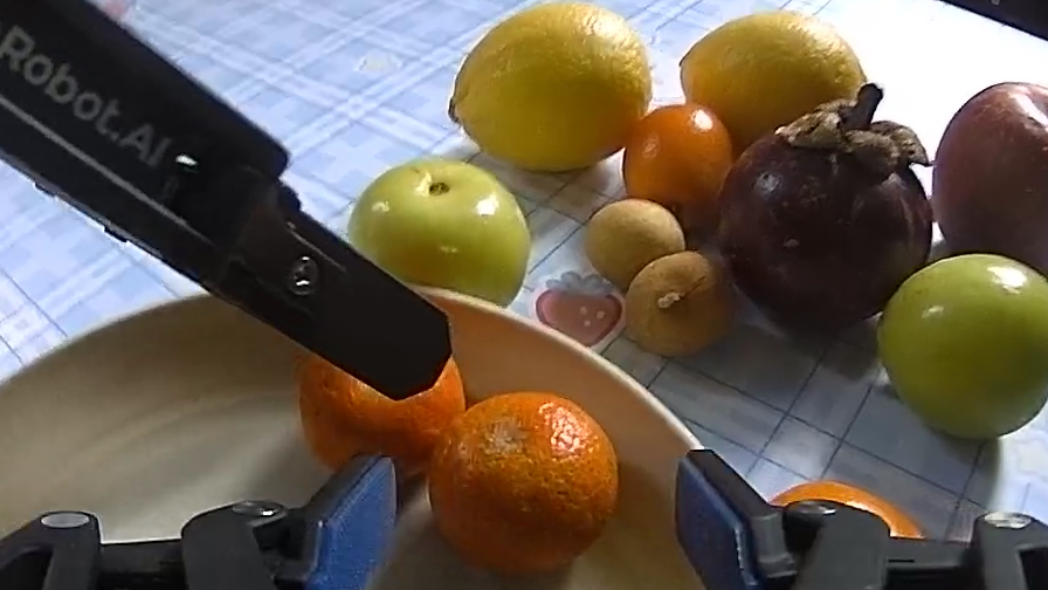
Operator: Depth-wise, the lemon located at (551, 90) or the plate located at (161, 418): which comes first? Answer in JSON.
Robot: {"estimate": "plate"}
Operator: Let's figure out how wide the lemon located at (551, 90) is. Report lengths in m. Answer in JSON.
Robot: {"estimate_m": 0.059}
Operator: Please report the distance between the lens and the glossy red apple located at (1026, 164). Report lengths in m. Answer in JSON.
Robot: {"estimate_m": 0.222}
